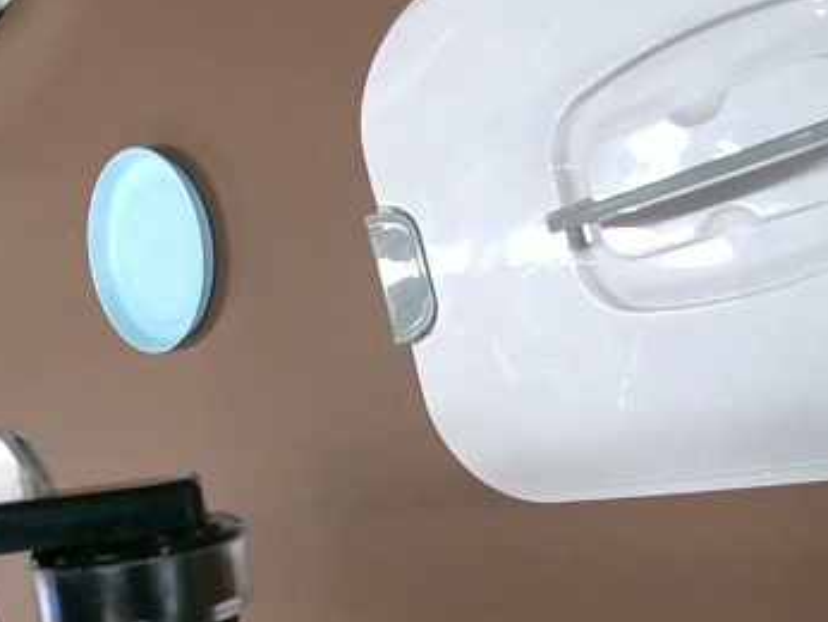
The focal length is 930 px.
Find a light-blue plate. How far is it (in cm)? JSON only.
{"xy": [151, 230], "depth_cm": 83.9}
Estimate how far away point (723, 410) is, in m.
0.353
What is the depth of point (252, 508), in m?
0.822
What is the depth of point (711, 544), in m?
0.517
